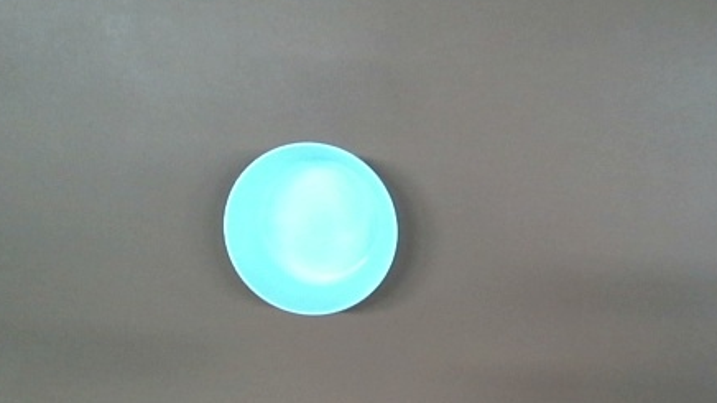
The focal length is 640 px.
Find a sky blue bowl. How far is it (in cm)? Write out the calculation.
Position in the image: (311, 216)
Endpoints: (224, 229), (397, 229)
Apparent span = 397 − 224 = 173 px
Physical span ≈ 12.2 cm
Depth = focal length × physical span / apparent span = 640 × 12.2 / 173 = 45.1 cm
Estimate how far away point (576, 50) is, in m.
0.455
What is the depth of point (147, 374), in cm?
50.6
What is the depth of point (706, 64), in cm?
45.8
